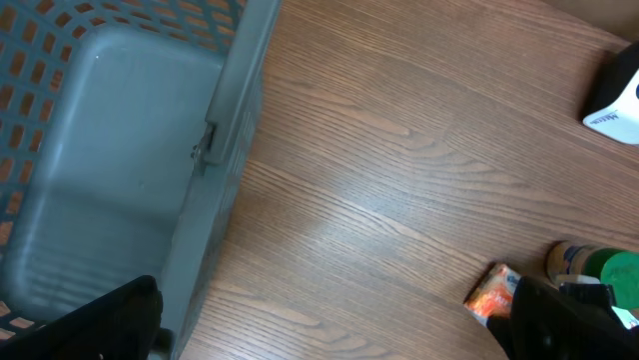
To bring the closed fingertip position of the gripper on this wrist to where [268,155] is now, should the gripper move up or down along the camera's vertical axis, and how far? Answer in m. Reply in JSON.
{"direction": "up", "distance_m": 0.068}

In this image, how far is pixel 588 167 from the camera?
1.505ft

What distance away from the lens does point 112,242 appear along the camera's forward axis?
1.303 feet

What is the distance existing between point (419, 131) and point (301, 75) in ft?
0.589

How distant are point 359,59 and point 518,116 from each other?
0.784ft

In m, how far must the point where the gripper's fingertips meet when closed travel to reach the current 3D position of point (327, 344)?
0.377

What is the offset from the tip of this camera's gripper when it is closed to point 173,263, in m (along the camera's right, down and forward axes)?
(-0.071, 0.007, 0.063)

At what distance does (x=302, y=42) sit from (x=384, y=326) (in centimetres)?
39.9

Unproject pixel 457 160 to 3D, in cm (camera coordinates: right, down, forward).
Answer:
(18.9, -2.8, 44.8)

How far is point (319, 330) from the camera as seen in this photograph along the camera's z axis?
0.426 metres

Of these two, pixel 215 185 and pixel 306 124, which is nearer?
pixel 215 185

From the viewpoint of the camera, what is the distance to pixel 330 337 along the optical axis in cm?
42.6

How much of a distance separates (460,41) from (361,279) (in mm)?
359

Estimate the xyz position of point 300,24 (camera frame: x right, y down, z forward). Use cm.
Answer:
(-2.9, -21.4, 44.3)

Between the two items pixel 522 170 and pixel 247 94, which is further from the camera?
pixel 522 170

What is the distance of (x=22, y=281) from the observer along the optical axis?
38.7cm

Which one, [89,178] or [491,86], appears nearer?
[89,178]

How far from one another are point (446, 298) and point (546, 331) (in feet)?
1.329

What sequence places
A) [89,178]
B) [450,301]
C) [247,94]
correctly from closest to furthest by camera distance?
[247,94], [89,178], [450,301]

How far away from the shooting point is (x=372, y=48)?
447 mm

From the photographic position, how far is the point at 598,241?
45.5cm

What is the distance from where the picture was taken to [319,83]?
0.441 meters

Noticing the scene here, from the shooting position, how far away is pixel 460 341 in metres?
0.437

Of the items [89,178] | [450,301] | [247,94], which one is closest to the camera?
[247,94]

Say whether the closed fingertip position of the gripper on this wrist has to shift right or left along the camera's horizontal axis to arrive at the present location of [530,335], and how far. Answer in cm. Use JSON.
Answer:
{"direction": "right", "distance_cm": 5.3}

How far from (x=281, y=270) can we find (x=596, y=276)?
369 millimetres

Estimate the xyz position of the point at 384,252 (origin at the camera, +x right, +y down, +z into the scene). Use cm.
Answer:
(8.6, 9.6, 43.6)
